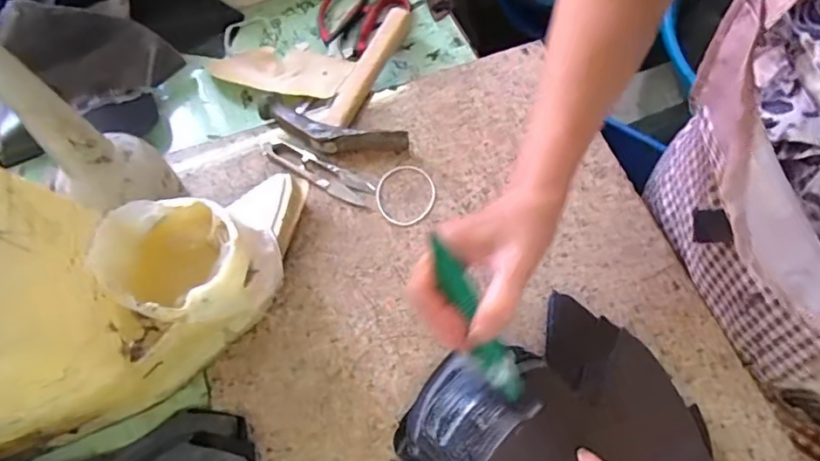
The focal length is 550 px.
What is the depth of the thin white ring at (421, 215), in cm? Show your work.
Edge pixels: (374, 196), (437, 196)
Actual size ≈ 5.6 cm
Apparent size = 437 - 374 = 63 px
Distance from the camera = focal length * actual size / apparent size = 550 * 5.6 / 63 = 48.9 cm
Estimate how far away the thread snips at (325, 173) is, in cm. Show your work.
Edge pixels: (265, 142), (372, 194)
Actual size ≈ 10.7 cm
Apparent size = sqrt((372 - 265)^2 + (194 - 142)^2) = 119 px
Distance from the camera = focal length * actual size / apparent size = 550 * 10.7 / 119 = 49.5 cm
